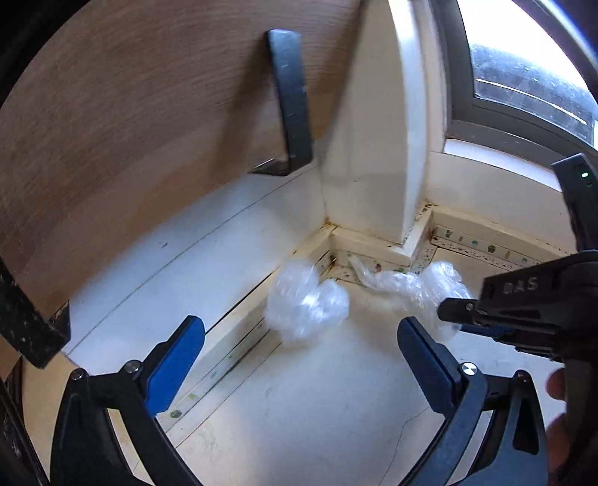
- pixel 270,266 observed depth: 20 cm
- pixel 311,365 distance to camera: 17 cm
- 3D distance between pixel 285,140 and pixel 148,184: 7 cm
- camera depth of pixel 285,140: 10 cm
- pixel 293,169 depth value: 11 cm
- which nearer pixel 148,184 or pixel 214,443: pixel 148,184
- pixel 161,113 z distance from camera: 5 cm
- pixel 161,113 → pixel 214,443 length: 21 cm
